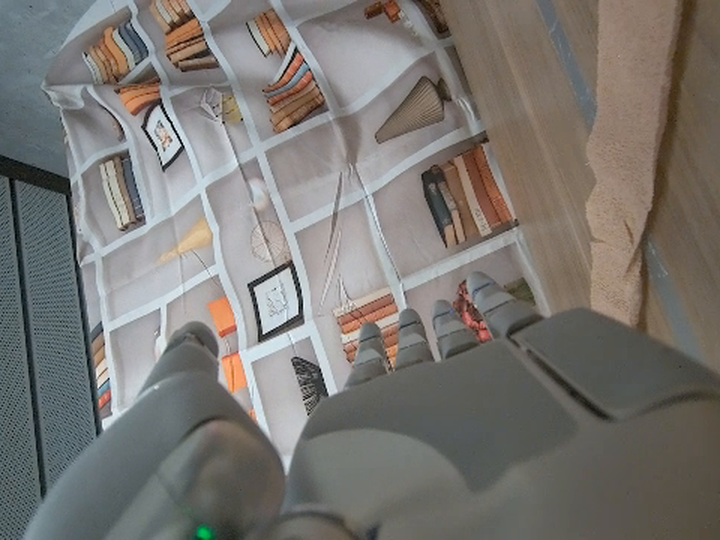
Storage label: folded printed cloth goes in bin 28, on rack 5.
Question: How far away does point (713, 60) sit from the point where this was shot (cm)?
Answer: About 15.0 centimeters.

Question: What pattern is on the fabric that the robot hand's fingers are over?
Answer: Shelves with books and ornaments

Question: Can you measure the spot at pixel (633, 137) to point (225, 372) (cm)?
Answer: Approximately 62.1 centimeters.

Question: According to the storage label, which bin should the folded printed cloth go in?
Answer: The folded printed cloth should go in bin 28.

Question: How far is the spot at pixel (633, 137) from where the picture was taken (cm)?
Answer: I'd estimate 20.9 centimeters.

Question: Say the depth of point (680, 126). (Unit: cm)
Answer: Maybe 17.5 centimeters.

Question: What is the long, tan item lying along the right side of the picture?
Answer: A strip of tan cloth

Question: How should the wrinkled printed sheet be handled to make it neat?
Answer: Grip an edge and smooth it gently

